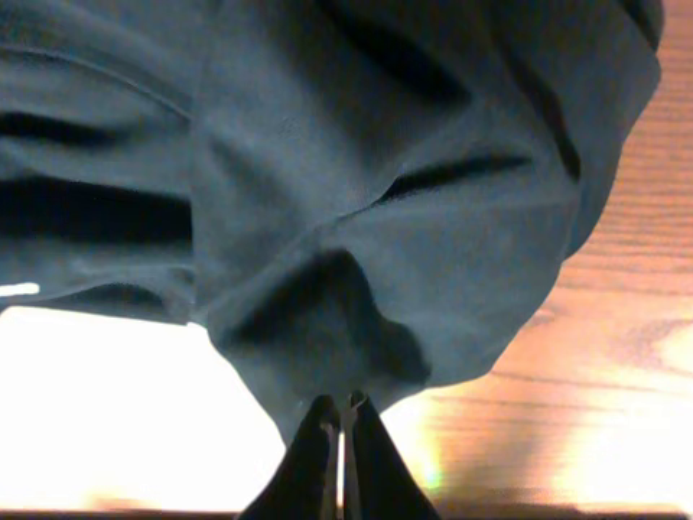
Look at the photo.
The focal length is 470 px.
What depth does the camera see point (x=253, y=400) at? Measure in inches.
roughly 10.7 in
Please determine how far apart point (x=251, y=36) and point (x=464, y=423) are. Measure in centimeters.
roughly 24.8 cm
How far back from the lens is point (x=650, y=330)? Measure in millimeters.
roughly 252 mm
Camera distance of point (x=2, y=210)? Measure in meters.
roughly 0.171 m
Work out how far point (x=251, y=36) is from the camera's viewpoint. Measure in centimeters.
roughly 14.6 cm
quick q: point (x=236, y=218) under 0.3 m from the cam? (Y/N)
Y
